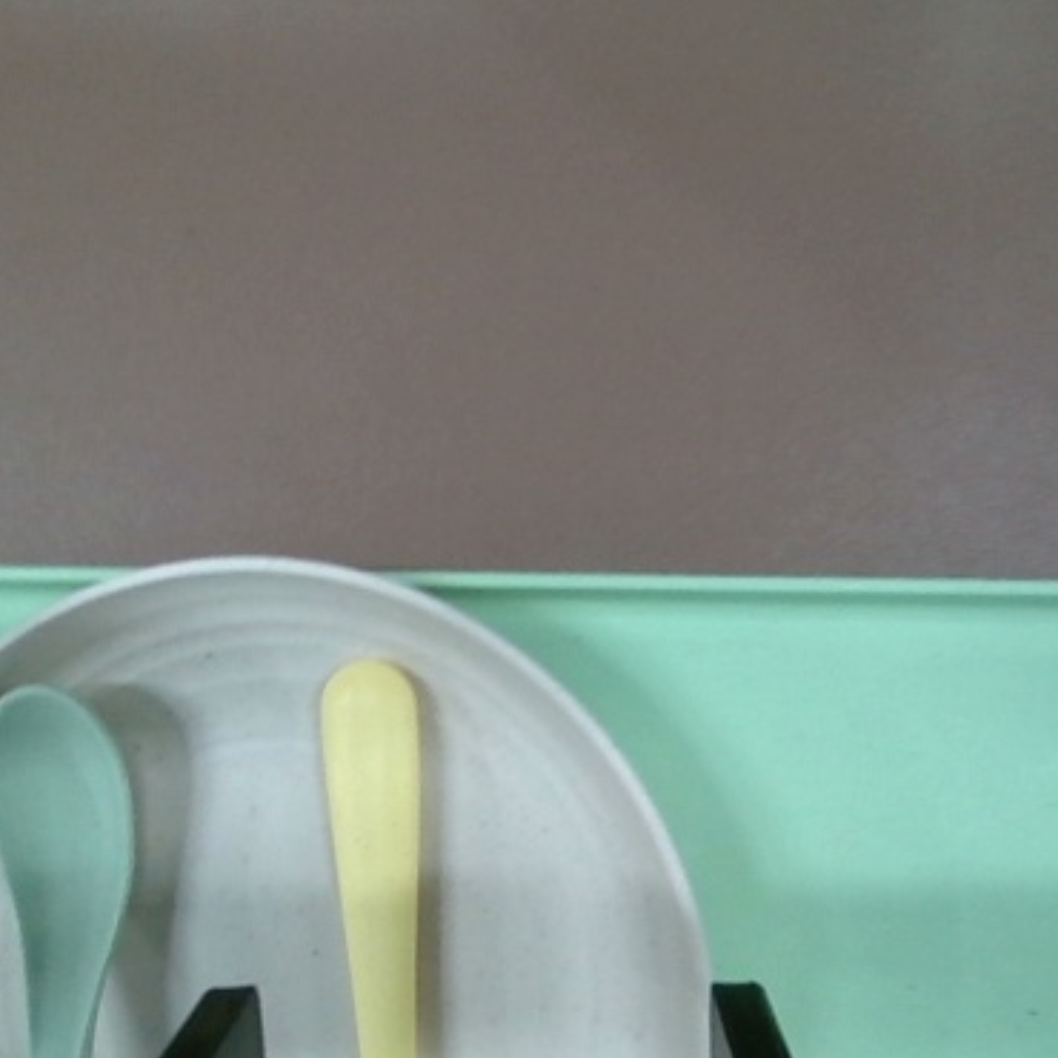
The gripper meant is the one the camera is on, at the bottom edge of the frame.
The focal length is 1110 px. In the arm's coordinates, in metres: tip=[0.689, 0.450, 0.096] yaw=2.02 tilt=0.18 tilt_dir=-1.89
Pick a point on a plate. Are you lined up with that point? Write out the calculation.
Plate: at (556, 882)
Going straight down, the gripper lands at: (559, 895)
Error right in the image: about -0.001 m
Error up in the image: about 0.003 m
Image right, in the arm's axes = (cos(yaw), sin(yaw)) = (cos(2.02), sin(2.02)) = (-0.434, 0.901)
Image up, in the arm's axes = (-sin(yaw), cos(yaw)) = (-0.901, -0.434)
Move = error right * image right + error up * image up = -0.001 * (-0.434, 0.901) + 0.003 * (-0.901, -0.434) = (-0.002, -0.002) m
Goal = tip + move = (0.689, 0.450) + (-0.002, -0.002) = (0.687, 0.448) m
Distance to move = sqrt((-0.002)^2 + (-0.002)^2) = 0.003 m
Lined up (within 0.02 m)? 0.003 < 0.02, so yes
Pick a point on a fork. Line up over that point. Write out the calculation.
Fork: at (378, 936)
Going straight down, the gripper lands at: (559, 895)
Error right in the image: about -0.041 m
Error up in the image: about -0.008 m
Image right, in the arm's axes = (cos(yaw), sin(yaw)) = (cos(2.02), sin(2.02)) = (-0.434, 0.901)
Image up, in the arm's axes = (-sin(yaw), cos(yaw)) = (-0.901, -0.434)
Move = error right * image right + error up * image up = -0.041 * (-0.434, 0.901) + (-0.008) * (-0.901, -0.434) = (0.025, -0.033) m
Goal = tip + move = (0.689, 0.450) + (0.025, -0.033) = (0.714, 0.417) m
Distance to move = sqrt(0.025^2 + (-0.033)^2) = 0.041 m
Lined up to begin with (within 0.02 m)? 0.041 >= 0.02, so no
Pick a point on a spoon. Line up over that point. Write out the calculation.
Spoon: at (58, 864)
Going straight down, the gripper lands at: (559, 895)
Error right in the image: about -0.112 m
Error up in the image: about 0.009 m
Image right, in the arm's axes = (cos(yaw), sin(yaw)) = (cos(2.02), sin(2.02)) = (-0.434, 0.901)
Image up, in the arm's axes = (-sin(yaw), cos(yaw)) = (-0.901, -0.434)
Move = error right * image right + error up * image up = -0.112 * (-0.434, 0.901) + 0.009 * (-0.901, -0.434) = (0.040, -0.105) m
Goal = tip + move = (0.689, 0.450) + (0.040, -0.105) = (0.729, 0.345) m
Distance to move = sqrt(0.040^2 + (-0.105)^2) = 0.112 m
Lined up to begin with (within 0.02 m)? 0.112 >= 0.02, so no
